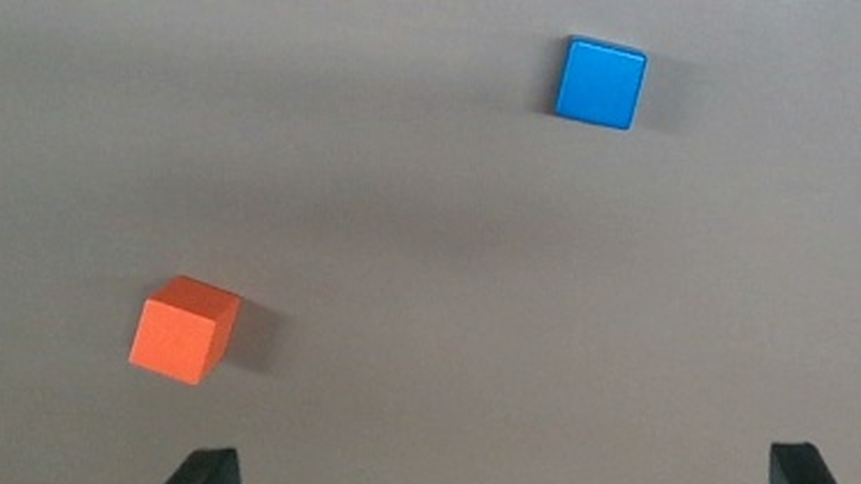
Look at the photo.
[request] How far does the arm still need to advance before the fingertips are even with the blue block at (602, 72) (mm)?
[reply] The blue block at (602, 72): 418 mm.
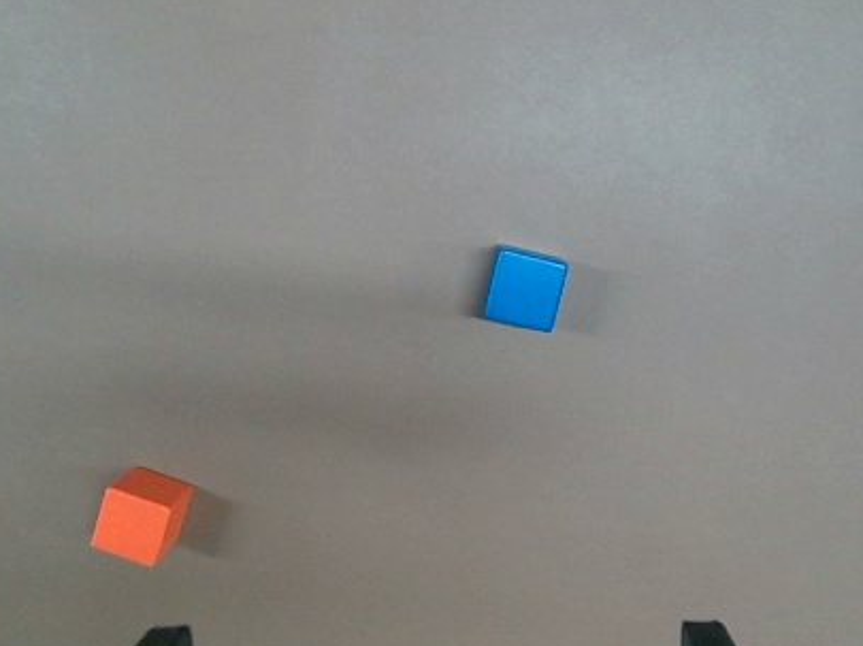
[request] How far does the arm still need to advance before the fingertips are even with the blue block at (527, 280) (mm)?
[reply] The blue block at (527, 280): 417 mm.
